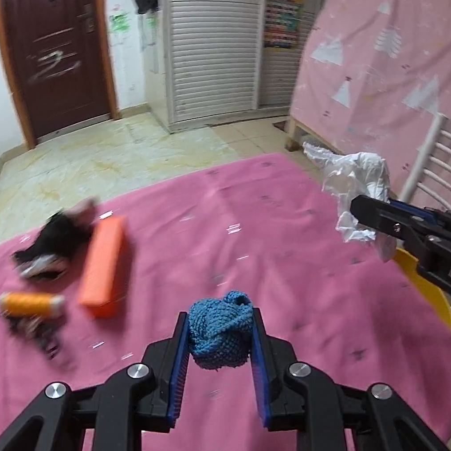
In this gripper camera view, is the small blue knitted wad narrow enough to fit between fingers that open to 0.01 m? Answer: No
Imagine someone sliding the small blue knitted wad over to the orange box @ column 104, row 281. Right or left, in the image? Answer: left
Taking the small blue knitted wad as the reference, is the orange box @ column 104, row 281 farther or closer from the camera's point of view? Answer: farther
